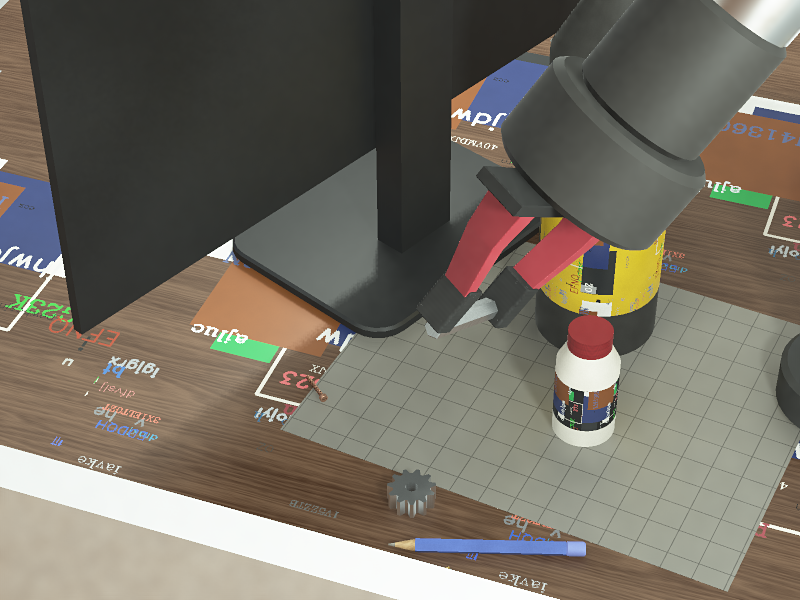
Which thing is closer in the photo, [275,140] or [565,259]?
[565,259]

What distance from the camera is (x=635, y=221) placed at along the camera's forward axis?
712 millimetres

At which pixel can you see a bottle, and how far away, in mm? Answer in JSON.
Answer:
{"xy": [586, 383], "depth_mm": 1190}

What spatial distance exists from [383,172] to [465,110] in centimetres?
21.8

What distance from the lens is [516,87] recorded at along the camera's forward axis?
1559 millimetres

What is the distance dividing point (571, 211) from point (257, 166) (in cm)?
55.6

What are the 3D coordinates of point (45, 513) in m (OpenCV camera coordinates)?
(-0.137, 0.083, 0.700)

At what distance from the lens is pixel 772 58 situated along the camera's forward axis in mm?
693

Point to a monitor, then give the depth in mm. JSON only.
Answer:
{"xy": [261, 130], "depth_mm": 1220}

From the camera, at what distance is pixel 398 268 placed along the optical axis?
1.358 metres

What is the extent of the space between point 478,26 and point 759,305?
29.6 centimetres

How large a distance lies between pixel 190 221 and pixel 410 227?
8.50 inches

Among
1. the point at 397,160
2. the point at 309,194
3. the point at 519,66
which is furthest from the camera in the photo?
the point at 519,66

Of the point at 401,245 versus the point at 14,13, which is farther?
the point at 14,13

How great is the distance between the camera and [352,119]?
50.89 inches

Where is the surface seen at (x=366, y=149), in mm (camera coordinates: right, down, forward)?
(-25, -110, 1322)

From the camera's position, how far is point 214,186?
1209 millimetres

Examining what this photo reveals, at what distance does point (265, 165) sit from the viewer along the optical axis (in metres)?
1.241

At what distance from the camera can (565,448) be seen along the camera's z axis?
1.227 metres
